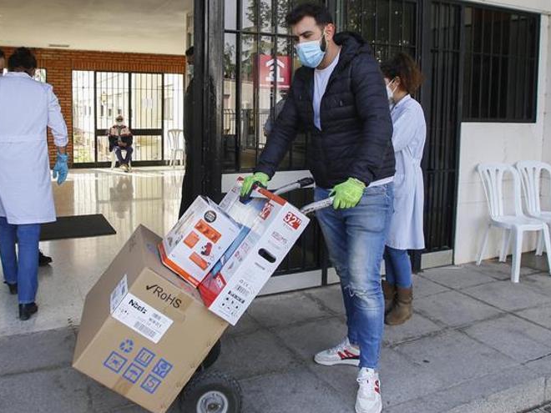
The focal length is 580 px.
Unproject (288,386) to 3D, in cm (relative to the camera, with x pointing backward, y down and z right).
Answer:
(-272, 84, 6)

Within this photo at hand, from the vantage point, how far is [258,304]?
379cm

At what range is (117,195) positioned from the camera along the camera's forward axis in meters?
8.53

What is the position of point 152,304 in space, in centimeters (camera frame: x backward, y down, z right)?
(-202, 34, -43)

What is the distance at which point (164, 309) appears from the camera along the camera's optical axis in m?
2.03

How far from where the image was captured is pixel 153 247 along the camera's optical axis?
90.9 inches

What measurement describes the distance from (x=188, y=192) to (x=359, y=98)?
1.78m

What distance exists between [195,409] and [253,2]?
252cm

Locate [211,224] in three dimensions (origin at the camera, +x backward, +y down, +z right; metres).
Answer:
(-2.09, 0.07, -0.23)

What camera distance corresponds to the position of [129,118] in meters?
12.9

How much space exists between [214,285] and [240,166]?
177cm

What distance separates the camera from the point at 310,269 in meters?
4.12

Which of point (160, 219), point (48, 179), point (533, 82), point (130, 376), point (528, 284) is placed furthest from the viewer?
point (160, 219)

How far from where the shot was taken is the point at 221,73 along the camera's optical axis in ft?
11.6

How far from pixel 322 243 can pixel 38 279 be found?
2073 millimetres

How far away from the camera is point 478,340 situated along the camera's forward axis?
3.38 meters

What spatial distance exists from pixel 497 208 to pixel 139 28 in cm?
690

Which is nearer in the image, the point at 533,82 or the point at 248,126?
the point at 248,126

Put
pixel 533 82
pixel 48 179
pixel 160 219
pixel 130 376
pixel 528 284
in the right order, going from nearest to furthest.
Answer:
pixel 130 376, pixel 48 179, pixel 528 284, pixel 533 82, pixel 160 219

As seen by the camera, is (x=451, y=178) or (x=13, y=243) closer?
(x=13, y=243)

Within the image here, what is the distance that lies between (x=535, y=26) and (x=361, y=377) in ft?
13.1

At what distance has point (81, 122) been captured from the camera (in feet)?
41.5

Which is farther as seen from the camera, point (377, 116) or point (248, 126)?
point (248, 126)
